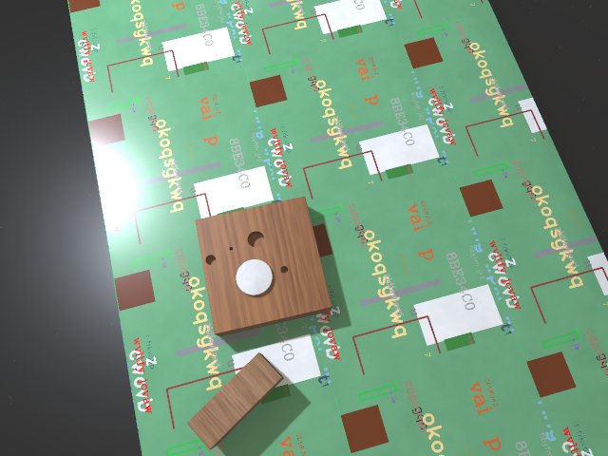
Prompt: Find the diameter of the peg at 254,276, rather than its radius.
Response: Around 2 inches

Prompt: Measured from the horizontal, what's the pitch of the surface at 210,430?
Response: Around 0 deg

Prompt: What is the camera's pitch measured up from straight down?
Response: Around 17 deg

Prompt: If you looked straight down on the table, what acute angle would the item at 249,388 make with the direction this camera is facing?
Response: Around 49 deg

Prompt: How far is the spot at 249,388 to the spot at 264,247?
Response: Around 8 inches

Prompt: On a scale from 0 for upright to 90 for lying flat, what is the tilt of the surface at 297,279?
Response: Around 90 deg

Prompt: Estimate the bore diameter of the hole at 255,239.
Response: Around 1 inch

